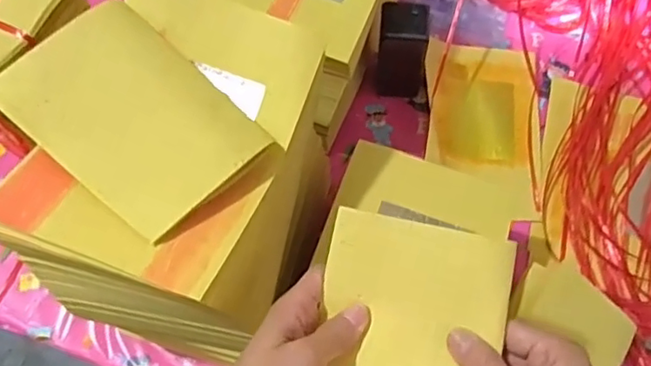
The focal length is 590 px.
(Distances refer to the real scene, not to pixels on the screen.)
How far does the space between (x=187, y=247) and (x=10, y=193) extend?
0.403 ft

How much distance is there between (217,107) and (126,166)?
76 mm

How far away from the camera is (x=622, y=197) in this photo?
26.33 inches

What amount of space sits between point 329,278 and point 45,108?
0.23m

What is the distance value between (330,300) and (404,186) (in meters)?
0.22

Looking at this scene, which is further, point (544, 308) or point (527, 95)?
point (527, 95)

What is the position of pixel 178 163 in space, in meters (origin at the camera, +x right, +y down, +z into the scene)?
(-0.102, -0.014, 0.417)

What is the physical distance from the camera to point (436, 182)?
596 millimetres

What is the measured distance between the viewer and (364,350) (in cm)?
37.1

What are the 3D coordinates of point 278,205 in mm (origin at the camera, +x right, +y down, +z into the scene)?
(-38, 18, 487)

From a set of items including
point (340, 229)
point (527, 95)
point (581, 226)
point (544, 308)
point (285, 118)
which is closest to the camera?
point (340, 229)

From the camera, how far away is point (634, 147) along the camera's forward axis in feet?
2.27

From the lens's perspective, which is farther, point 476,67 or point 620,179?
point 476,67

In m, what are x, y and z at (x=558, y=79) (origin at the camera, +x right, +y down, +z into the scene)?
(0.299, -0.132, 0.735)

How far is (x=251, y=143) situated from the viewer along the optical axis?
426mm

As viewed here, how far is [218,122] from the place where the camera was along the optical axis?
43.3cm

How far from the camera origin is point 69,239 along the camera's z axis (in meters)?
0.39

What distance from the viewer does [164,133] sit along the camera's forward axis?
0.43 metres

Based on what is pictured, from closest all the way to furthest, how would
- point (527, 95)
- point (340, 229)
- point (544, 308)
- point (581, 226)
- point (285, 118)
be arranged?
point (340, 229) < point (285, 118) < point (544, 308) < point (581, 226) < point (527, 95)

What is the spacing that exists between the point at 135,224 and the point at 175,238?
1.08 inches

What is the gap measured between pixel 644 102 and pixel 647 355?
306 mm

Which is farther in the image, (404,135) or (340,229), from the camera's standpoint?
(404,135)

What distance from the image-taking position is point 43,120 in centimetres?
41.8
